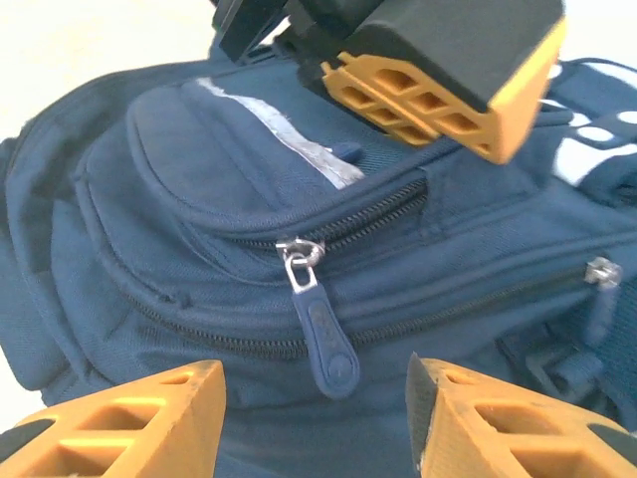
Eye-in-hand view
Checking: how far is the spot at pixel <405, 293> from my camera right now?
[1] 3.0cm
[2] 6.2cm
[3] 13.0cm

[3] 13.0cm

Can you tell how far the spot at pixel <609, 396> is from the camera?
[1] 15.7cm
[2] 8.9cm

[1] 15.7cm

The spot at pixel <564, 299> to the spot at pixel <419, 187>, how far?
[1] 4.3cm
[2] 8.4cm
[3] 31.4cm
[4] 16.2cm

[2] 8.4cm

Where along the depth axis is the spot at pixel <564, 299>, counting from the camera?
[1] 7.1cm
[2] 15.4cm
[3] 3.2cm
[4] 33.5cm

[2] 15.4cm

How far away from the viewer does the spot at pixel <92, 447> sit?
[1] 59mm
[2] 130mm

[1] 59mm

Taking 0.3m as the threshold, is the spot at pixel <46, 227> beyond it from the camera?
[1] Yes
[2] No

[2] No

